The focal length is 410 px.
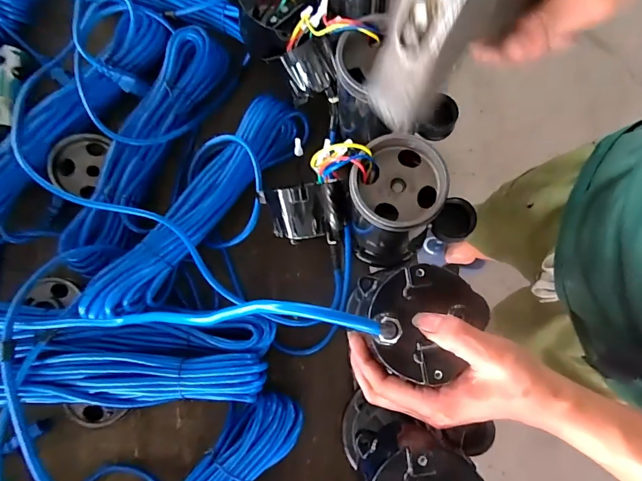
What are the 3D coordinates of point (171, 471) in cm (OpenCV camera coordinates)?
(-17.7, 27.7, 50.6)

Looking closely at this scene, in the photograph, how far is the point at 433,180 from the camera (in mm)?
384

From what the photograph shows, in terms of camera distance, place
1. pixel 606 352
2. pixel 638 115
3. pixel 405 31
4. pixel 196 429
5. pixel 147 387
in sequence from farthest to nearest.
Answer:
1. pixel 638 115
2. pixel 196 429
3. pixel 147 387
4. pixel 606 352
5. pixel 405 31

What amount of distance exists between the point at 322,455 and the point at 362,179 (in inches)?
13.72

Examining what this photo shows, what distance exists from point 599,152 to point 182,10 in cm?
57.0

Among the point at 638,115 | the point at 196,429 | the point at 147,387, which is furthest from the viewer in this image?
the point at 638,115

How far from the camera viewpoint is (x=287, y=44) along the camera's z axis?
47.6 centimetres

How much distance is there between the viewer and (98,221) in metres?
0.513

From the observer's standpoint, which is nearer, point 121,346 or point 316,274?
point 121,346

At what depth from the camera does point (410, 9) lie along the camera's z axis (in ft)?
0.619

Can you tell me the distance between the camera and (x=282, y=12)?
1.707 ft

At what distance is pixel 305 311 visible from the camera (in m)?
0.238

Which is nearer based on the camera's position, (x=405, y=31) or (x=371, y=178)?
(x=405, y=31)

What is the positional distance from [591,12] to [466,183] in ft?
4.337

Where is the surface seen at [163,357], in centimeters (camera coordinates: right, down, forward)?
(-17.6, 13.2, 47.7)

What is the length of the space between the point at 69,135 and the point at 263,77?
10.79 inches

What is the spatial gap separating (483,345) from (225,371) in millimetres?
297

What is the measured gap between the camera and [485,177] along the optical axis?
145.0 centimetres

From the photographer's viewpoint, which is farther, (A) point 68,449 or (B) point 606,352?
(A) point 68,449

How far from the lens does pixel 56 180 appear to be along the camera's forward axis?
0.558 meters

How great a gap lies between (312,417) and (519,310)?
1.246ft

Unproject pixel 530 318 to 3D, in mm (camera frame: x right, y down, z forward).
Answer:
(319, 119, 599)

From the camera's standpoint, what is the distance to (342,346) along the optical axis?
523mm
